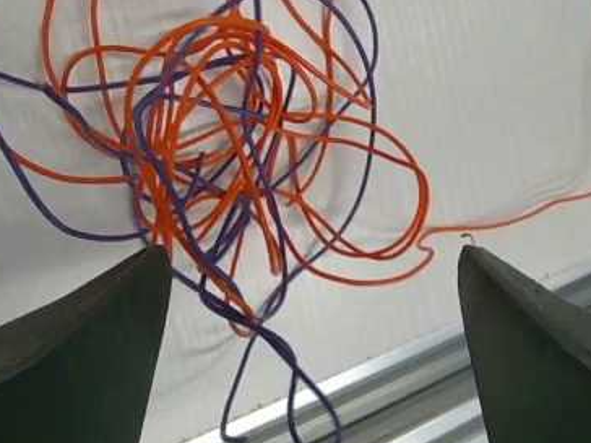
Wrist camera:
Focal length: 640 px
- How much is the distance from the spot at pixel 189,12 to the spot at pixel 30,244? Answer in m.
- The actual distance between the spot at pixel 189,12 and the spot at pixel 30,244 is close to 0.094 m.
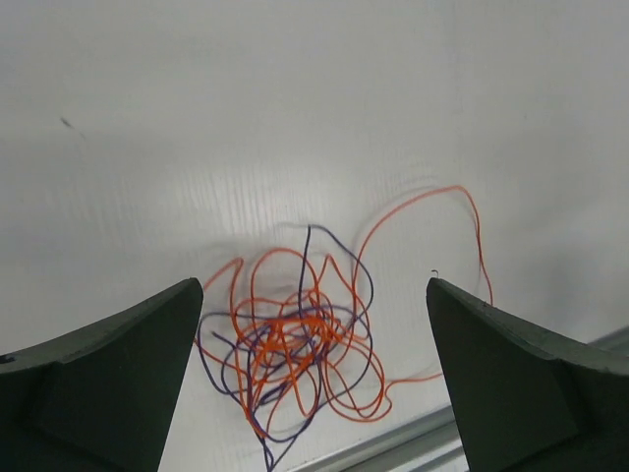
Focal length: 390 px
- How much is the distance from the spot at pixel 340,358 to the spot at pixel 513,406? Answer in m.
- The actual distance between the spot at pixel 340,358 and the spot at pixel 513,406 is close to 0.230 m.
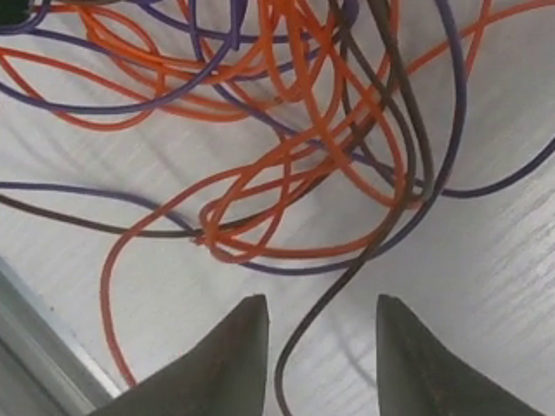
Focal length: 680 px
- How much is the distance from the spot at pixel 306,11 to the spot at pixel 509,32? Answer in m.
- The actual distance between the spot at pixel 306,11 and the spot at pixel 509,32 is close to 0.050 m.
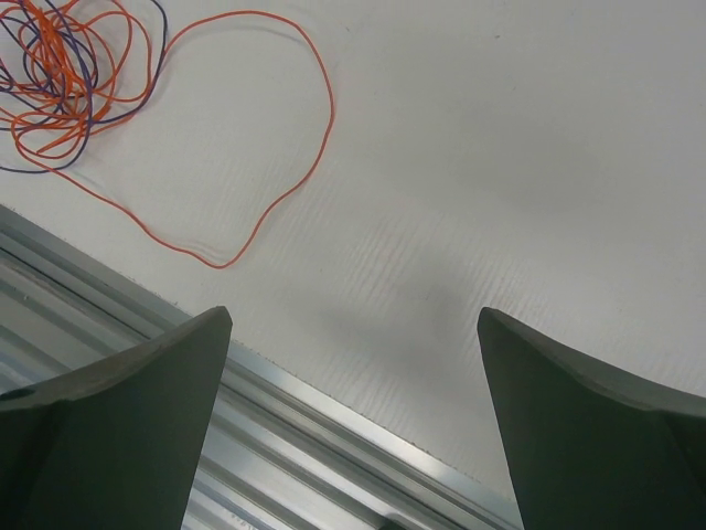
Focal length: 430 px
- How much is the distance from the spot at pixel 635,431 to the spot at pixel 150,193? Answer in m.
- The actual distance between the spot at pixel 635,431 and the spot at pixel 150,193 is close to 0.319 m.
